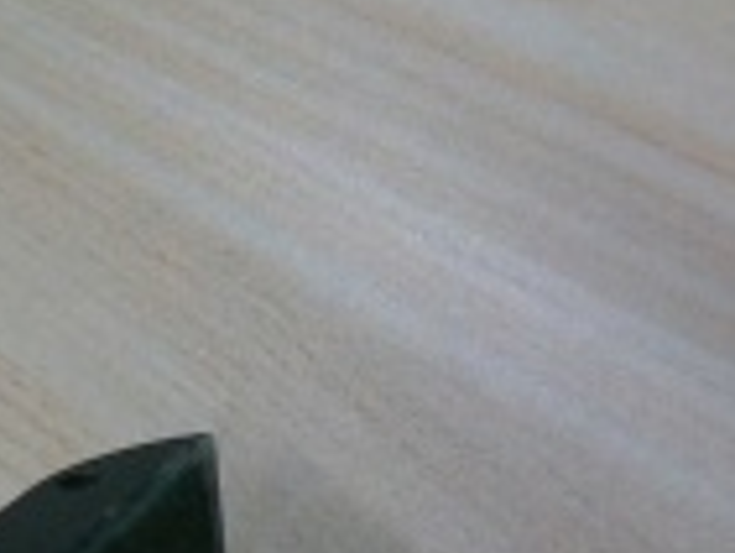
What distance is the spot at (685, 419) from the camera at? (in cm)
~10.4 centimeters

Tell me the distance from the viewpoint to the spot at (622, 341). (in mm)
~110 millimeters

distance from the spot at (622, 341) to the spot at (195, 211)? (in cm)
~4.8 centimeters

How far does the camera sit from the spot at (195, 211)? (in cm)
~13.0 centimeters

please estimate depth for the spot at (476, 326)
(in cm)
~11.5 centimeters

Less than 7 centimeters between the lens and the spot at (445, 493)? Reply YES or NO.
NO

